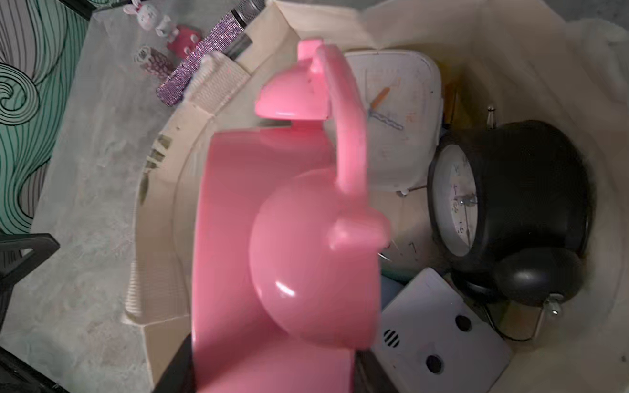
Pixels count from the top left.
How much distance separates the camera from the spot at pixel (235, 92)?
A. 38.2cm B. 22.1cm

B.

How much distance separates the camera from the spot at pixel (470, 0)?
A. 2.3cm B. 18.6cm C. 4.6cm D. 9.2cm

B.

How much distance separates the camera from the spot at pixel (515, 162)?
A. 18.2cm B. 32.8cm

A.

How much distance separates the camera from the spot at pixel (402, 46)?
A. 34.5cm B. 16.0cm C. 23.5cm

C.

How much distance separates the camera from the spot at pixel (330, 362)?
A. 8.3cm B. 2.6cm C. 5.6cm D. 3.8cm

A.

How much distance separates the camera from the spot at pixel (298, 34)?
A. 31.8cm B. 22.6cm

B.

